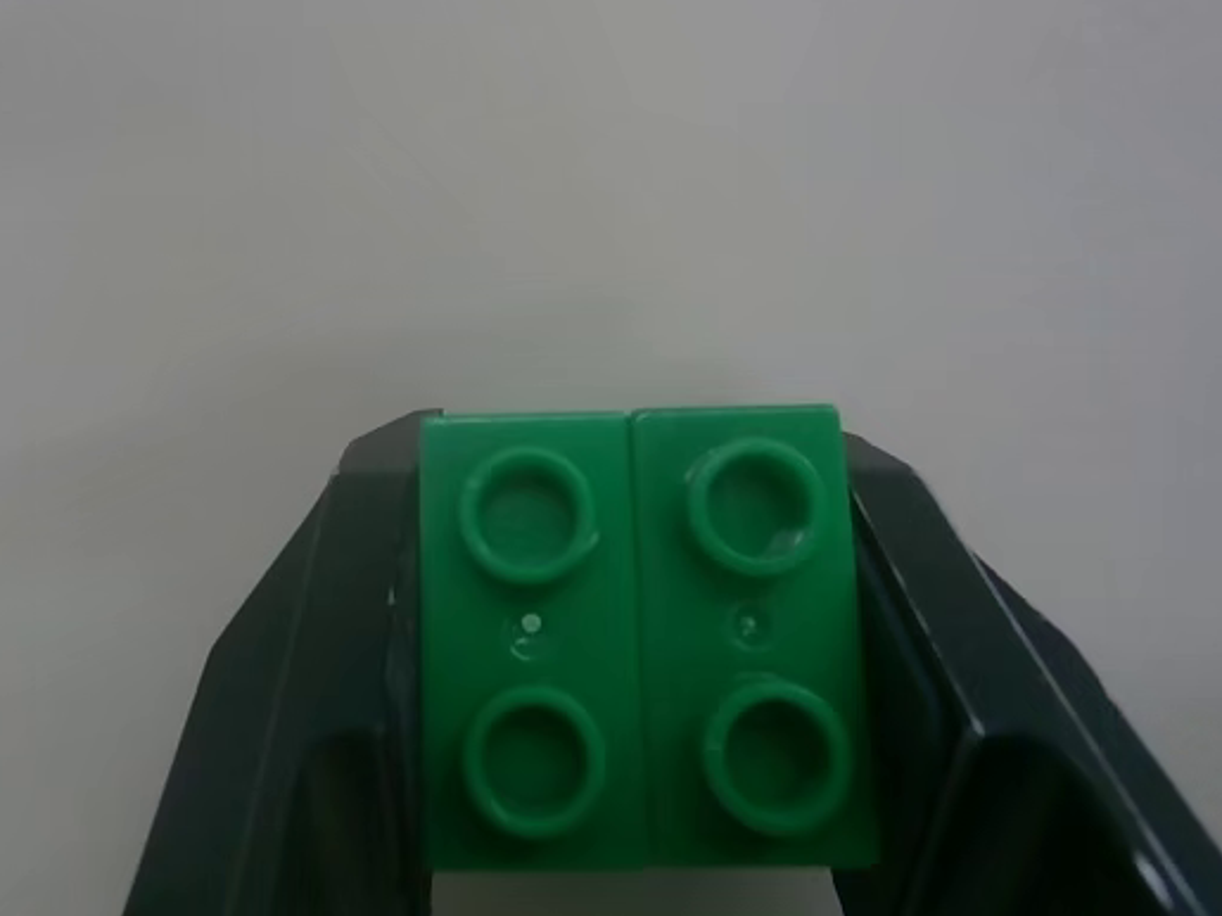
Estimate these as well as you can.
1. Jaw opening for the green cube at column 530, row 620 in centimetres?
about 1.6 cm
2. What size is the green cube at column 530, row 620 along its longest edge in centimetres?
about 3.3 cm
